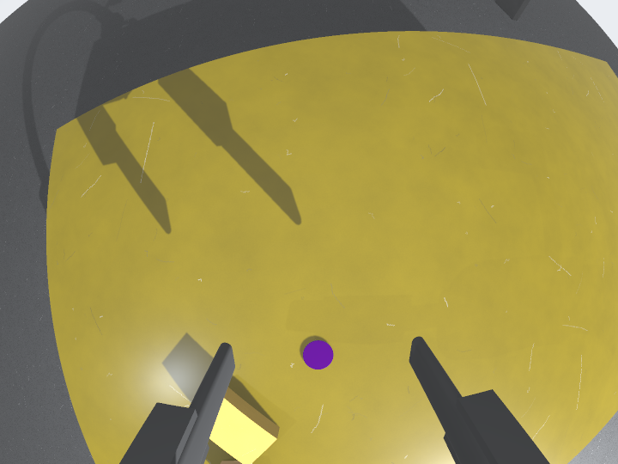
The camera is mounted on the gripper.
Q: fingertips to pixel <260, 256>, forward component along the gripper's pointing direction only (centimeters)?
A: Around 7.5 cm
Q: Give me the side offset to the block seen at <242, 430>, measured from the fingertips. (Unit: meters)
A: Left by 0.054 m
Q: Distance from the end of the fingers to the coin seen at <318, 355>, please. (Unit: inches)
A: Around 2.1 in
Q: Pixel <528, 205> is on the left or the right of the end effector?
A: Right
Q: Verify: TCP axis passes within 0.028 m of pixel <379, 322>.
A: No
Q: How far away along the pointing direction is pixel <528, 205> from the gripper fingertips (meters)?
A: Around 0.098 m
